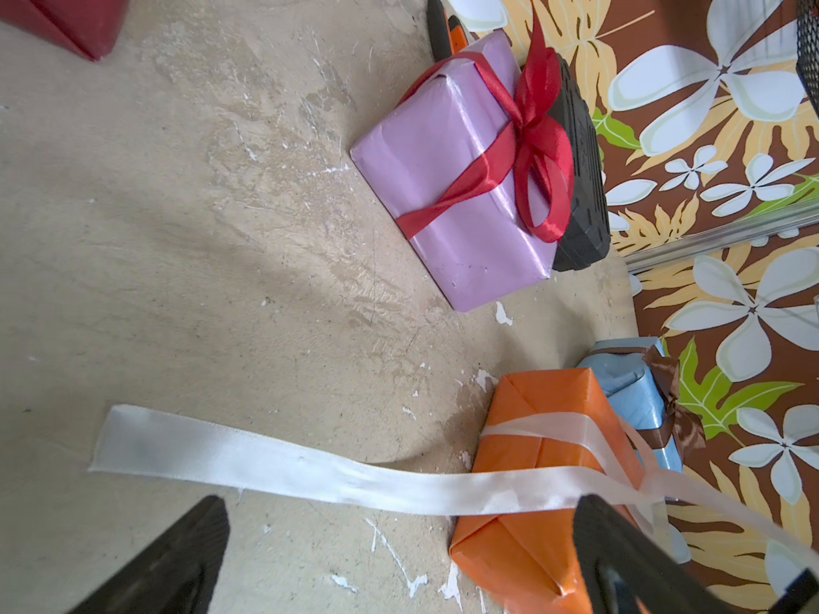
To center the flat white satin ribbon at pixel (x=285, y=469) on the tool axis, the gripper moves 5.5 cm left and 4.4 cm down.
